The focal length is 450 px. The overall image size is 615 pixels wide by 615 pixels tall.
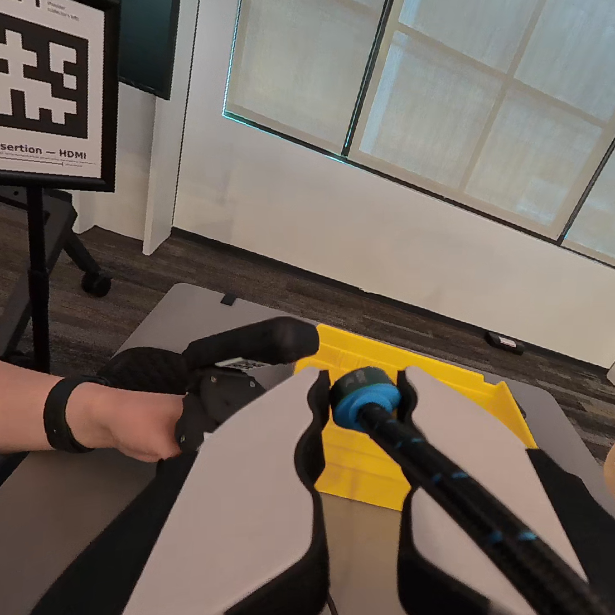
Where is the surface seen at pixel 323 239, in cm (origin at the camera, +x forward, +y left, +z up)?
(307.0, -14.6, 40.4)

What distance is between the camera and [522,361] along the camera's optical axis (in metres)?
2.990

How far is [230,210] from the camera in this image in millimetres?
3045

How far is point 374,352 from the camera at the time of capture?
0.607 metres

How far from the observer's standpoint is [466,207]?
9.770ft

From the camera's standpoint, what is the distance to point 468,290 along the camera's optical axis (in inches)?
122.43

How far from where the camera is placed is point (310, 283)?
10.126ft

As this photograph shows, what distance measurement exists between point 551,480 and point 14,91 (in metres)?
0.980

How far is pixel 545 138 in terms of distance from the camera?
9.186 ft

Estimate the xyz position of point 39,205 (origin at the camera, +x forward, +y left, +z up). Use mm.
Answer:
(962, 476, 168)

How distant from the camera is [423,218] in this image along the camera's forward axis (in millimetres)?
2974

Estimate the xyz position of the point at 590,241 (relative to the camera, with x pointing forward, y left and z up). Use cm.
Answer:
(297.8, -196.2, 44.3)

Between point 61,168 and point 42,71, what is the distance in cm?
14.6

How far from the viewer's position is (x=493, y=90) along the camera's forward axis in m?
2.746
